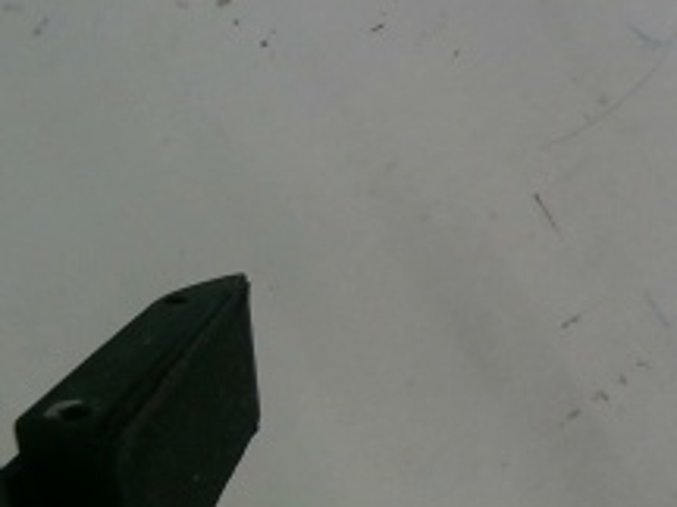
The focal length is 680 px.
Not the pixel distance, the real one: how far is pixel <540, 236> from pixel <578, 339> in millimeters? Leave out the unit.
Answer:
38
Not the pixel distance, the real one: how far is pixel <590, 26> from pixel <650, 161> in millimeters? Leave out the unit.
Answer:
54
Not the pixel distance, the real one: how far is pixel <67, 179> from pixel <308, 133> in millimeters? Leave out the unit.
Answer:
88
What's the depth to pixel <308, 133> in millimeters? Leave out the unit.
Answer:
249
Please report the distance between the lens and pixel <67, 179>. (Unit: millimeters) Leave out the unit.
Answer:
263
